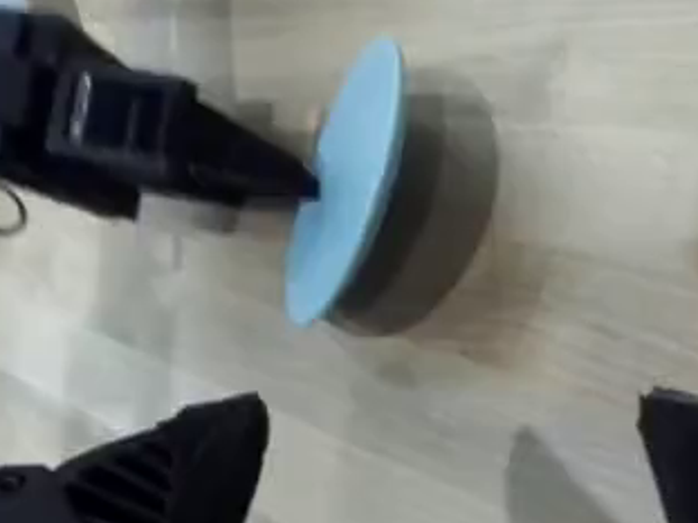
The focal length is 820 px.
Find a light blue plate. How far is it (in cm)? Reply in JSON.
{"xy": [360, 140], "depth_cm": 31.0}
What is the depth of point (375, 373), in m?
0.334
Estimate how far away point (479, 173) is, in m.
0.317
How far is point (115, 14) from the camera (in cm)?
51.4
